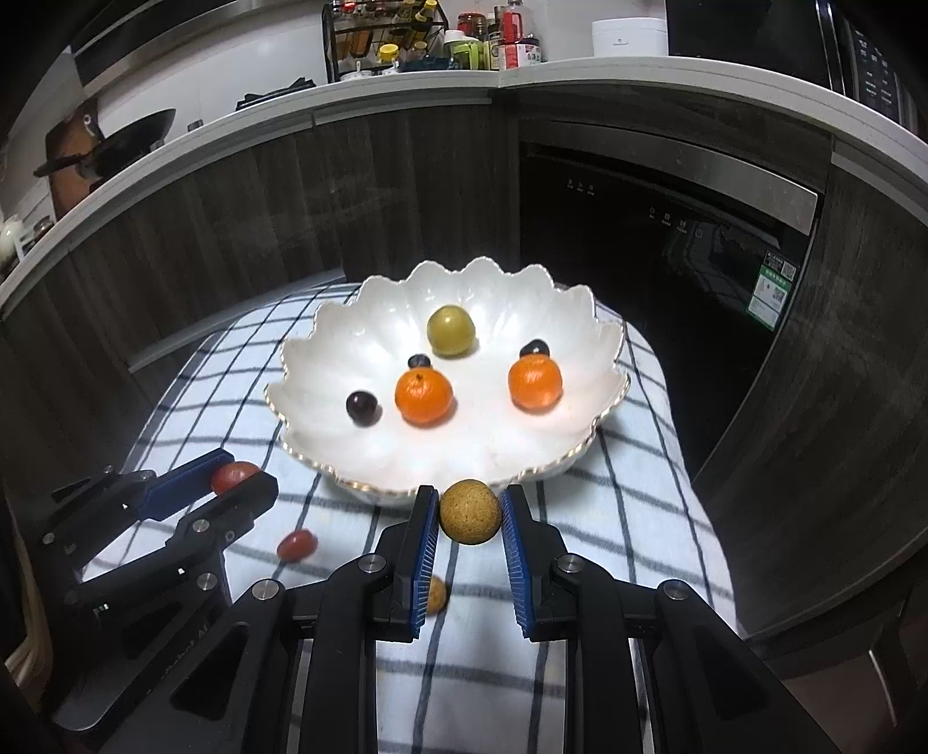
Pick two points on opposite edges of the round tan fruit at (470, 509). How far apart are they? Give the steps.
Real size ≈ 2.2 cm
Edges: (470, 479), (470, 544)
Size in the image = 544 − 479 = 65 px
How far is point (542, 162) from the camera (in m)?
0.578
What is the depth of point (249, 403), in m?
0.336
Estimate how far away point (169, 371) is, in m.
0.621
